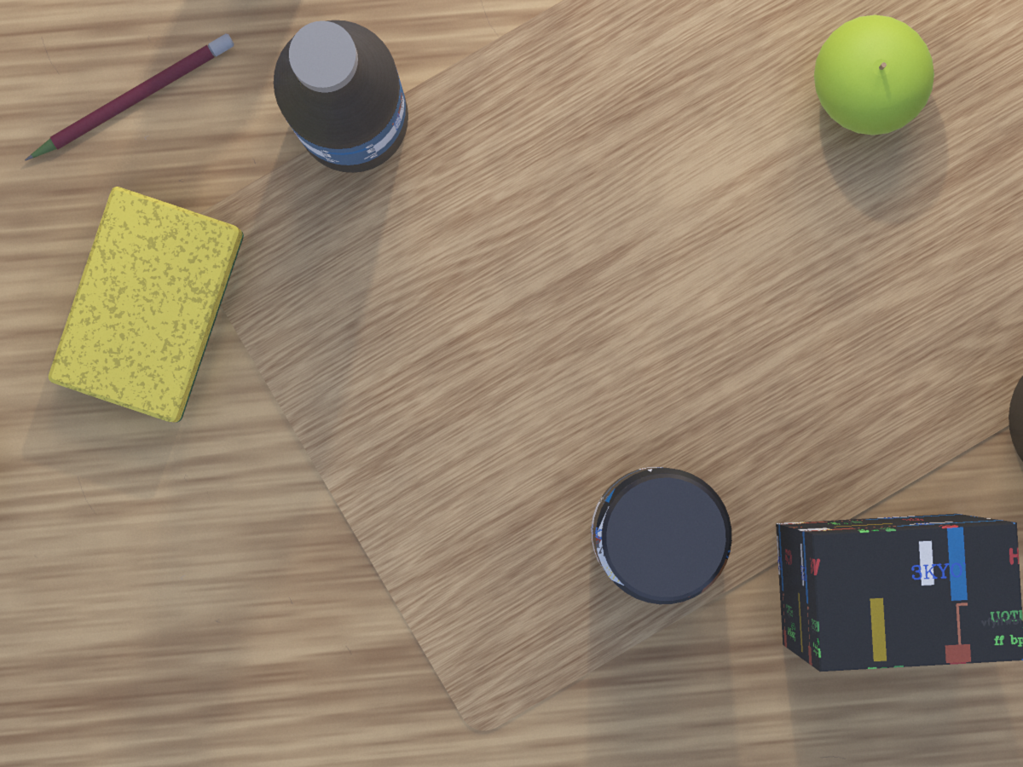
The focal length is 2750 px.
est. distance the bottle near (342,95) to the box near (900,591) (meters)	0.35
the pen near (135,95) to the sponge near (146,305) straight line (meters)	0.12
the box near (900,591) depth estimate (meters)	1.28
